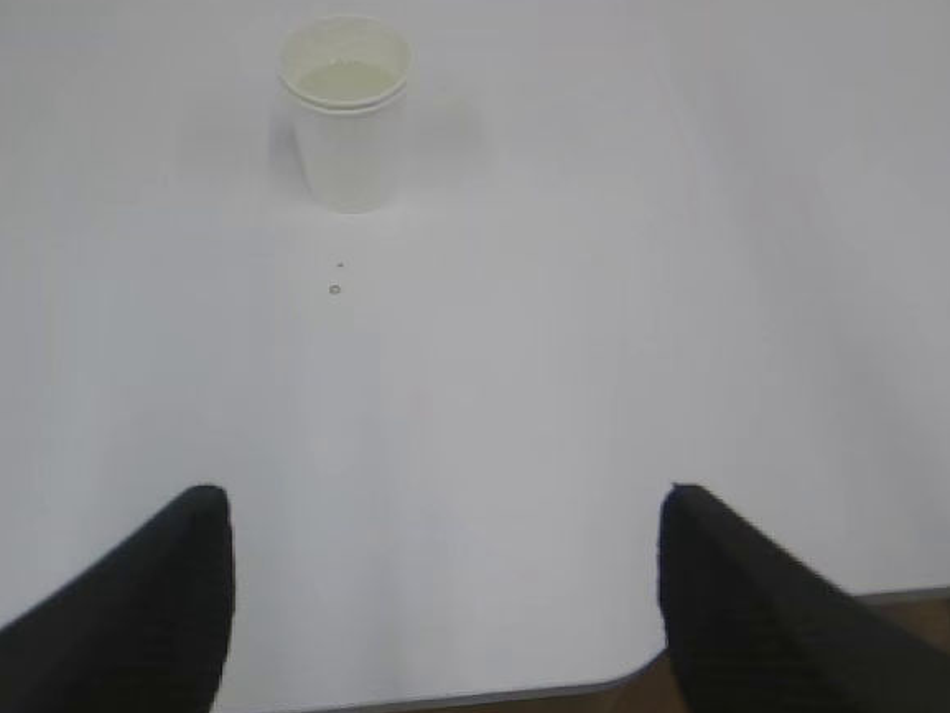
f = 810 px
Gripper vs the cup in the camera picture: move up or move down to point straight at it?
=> up
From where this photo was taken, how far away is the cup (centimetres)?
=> 45.6 cm
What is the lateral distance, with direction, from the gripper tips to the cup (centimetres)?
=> left by 5.5 cm
